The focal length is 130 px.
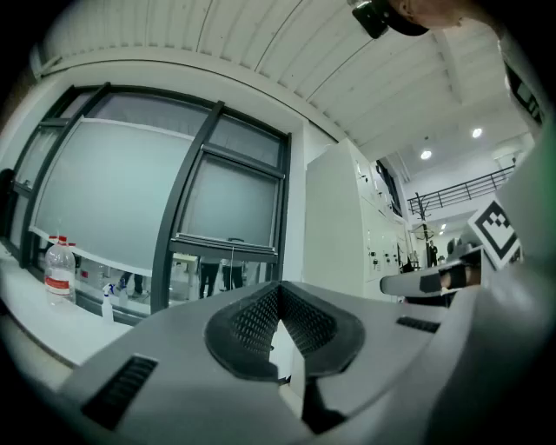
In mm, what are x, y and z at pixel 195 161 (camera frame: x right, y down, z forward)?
(-674, -481, 898)

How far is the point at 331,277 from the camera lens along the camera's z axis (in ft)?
2.14

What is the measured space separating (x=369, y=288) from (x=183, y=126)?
74.40 inches

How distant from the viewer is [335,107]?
138.5 centimetres

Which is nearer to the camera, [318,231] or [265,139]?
[318,231]

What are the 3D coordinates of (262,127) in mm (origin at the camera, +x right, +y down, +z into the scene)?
(-203, -1187, 1449)

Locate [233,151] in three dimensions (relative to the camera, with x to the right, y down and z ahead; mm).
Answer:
(-415, -633, 1080)

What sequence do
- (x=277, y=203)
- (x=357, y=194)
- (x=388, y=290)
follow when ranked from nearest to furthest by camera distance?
(x=388, y=290)
(x=357, y=194)
(x=277, y=203)

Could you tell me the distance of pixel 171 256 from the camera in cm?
77.2

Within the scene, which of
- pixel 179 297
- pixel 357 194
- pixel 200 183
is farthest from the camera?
pixel 200 183

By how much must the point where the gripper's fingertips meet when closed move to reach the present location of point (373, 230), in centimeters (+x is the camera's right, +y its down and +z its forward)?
(52.0, 0.2, 53.2)

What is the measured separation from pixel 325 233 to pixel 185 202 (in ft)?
3.25

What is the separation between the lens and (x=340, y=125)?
5.376ft

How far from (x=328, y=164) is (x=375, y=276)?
77.6 cm

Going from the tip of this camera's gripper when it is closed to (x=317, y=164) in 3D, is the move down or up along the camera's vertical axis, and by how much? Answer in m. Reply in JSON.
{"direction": "up", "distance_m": 0.502}

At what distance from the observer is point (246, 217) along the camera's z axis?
113.3cm

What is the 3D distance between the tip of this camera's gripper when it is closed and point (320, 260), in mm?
711

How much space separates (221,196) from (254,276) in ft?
2.49

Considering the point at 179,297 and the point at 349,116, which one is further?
the point at 349,116

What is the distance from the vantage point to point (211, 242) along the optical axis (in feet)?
2.90

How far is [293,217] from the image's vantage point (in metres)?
1.12

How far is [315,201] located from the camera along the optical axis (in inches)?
35.74

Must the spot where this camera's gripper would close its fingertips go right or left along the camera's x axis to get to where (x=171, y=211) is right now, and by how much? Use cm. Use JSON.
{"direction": "left", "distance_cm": 72.6}

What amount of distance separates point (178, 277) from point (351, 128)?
2.78 m

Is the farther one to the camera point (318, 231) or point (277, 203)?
point (277, 203)

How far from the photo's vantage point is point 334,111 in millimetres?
1447

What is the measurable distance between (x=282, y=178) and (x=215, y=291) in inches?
47.87
